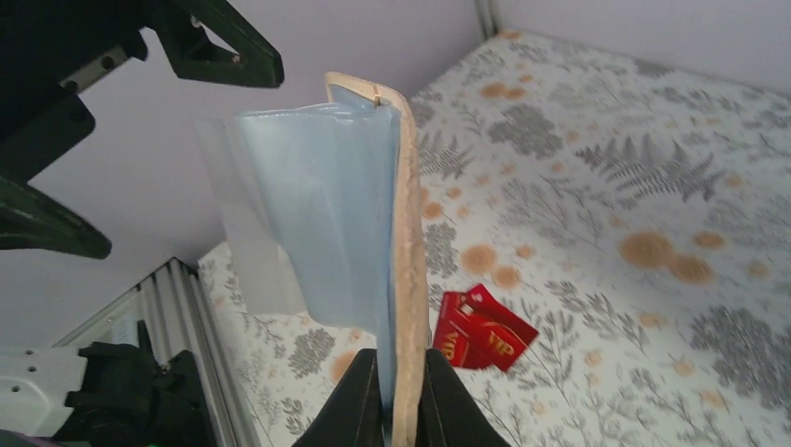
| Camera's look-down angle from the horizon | 46 deg |
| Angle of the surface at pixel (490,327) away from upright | 89 deg |
